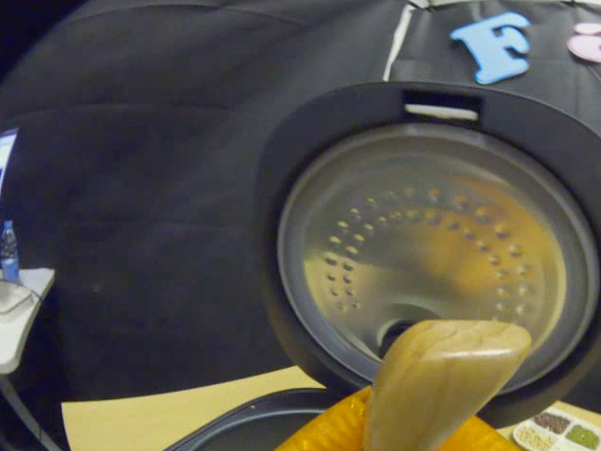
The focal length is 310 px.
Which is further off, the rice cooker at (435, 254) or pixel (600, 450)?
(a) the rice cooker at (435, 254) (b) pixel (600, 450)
b
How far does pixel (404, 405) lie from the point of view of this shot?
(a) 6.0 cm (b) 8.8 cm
a
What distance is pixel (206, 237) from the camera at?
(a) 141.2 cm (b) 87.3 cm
b
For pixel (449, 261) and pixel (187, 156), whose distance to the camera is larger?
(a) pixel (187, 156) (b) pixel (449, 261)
a
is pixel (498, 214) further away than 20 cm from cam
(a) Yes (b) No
b
